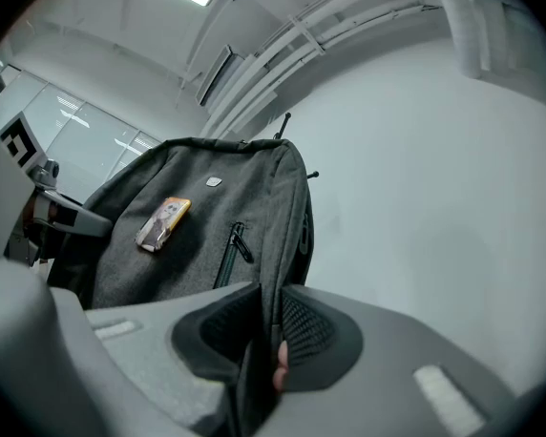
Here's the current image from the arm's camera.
Along the camera's viewing axis, pixel (169, 163) is 19 cm out.
Comparing pixel (379, 239) and pixel (211, 122), the smaller distance from the camera belongs to pixel (379, 239).
The camera sees pixel (201, 136) at a depth of 196 cm.
